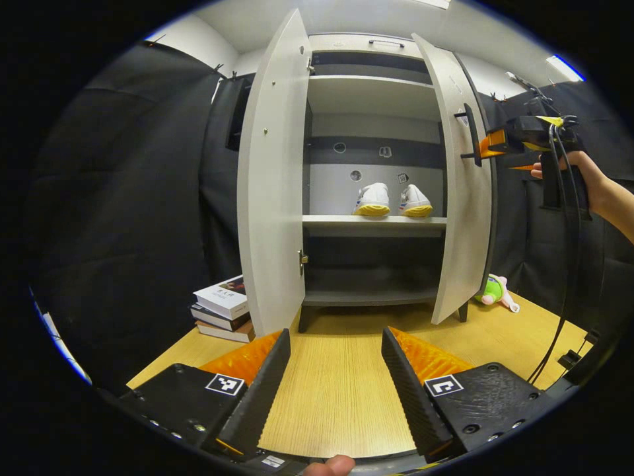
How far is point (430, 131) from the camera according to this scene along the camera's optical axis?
579 millimetres

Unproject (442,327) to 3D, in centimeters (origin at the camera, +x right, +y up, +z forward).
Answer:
(35.0, -29.4, 47.4)

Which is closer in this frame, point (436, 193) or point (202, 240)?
point (436, 193)

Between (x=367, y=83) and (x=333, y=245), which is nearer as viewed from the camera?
(x=367, y=83)

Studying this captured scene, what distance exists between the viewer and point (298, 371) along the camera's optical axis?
36.7 cm

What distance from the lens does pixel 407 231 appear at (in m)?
0.639

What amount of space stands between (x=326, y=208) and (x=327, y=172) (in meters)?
0.139

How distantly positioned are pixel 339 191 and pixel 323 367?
58.1 cm

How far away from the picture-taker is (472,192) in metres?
0.322

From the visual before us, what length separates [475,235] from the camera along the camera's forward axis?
352mm

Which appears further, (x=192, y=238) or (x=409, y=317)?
(x=192, y=238)

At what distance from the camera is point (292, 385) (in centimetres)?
32.2

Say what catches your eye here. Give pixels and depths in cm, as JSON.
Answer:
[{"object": "table", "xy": [339, 390], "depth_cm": 30.1}, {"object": "cabinet", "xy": [372, 92], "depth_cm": 44.8}]

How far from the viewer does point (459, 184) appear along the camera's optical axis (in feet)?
0.949

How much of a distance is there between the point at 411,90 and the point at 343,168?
364mm

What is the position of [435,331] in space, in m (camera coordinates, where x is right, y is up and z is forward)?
(0.317, -0.296, 0.462)

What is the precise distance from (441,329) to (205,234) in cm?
100.3

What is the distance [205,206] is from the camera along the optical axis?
0.865 m
